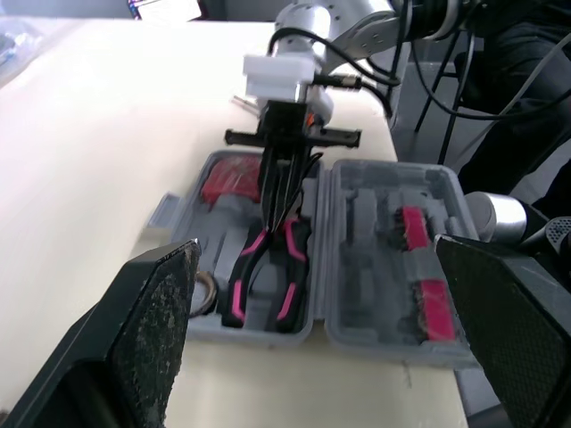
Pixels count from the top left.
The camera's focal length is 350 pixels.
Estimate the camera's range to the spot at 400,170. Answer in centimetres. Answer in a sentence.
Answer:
The spot at 400,170 has a depth from the camera of 34.2 cm.
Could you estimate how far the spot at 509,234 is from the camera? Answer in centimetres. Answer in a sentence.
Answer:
The range from the camera to the spot at 509,234 is 36.9 cm.
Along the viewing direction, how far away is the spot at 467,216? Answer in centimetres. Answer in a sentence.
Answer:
The spot at 467,216 appears at a camera distance of 29.0 cm.
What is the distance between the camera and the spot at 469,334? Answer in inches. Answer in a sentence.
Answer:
The estimated depth of the spot at 469,334 from the camera is 3.4 in.
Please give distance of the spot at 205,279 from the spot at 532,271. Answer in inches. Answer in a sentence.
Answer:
The actual distance between the spot at 205,279 and the spot at 532,271 is close to 8.6 in.
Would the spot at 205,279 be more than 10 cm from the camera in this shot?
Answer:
yes
